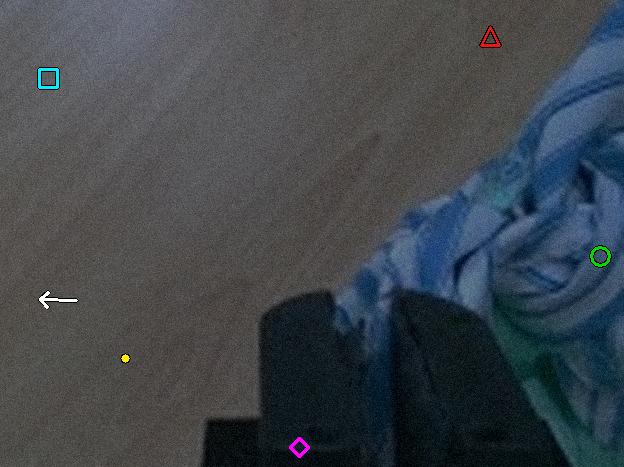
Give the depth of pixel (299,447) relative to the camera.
I'd estimate 0.075 meters.
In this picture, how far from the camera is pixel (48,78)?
About 0.354 meters.
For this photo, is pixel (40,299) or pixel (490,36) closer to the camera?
That would be pixel (40,299).
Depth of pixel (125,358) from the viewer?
That's 0.283 meters.
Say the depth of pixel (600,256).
Close to 0.115 meters.
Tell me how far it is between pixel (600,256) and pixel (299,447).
It's about 0.056 meters.
